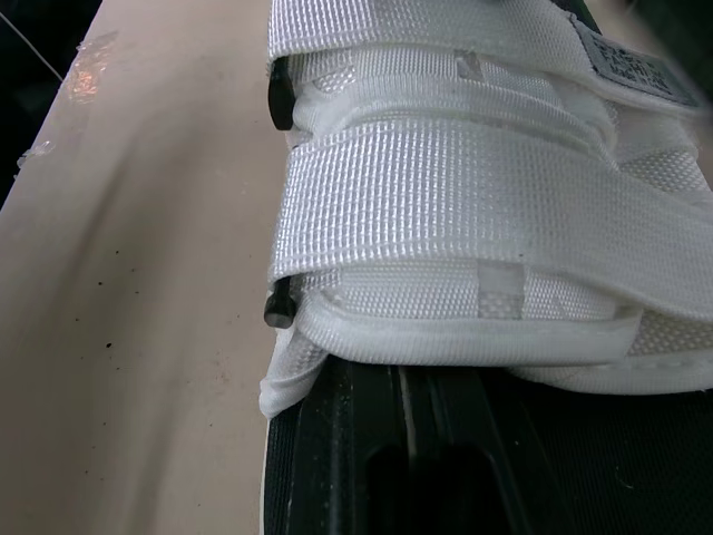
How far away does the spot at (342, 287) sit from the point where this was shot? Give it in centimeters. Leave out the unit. 6.1
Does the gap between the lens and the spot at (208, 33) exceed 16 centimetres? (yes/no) yes
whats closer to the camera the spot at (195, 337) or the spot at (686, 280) spot at (686, 280)
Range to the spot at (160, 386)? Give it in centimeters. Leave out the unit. 12.2
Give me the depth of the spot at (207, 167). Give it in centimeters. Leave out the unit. 17.4
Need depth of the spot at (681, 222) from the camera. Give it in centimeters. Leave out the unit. 7.4
